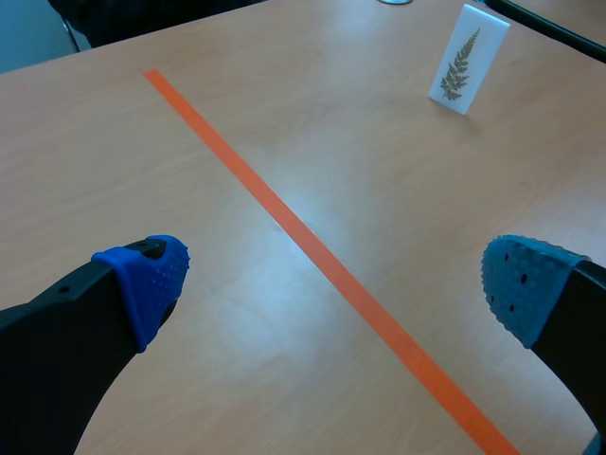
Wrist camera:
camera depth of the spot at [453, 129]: 18.0 in
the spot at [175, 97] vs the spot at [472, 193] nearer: the spot at [472, 193]
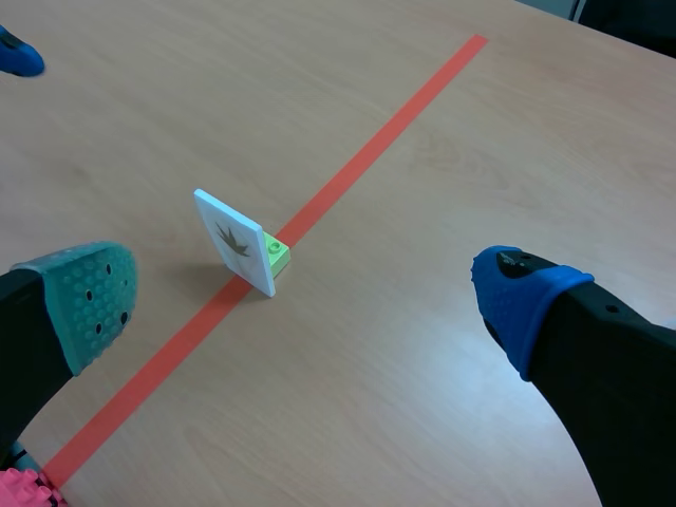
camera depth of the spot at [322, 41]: 19.5 in
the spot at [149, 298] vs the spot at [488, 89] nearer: the spot at [149, 298]
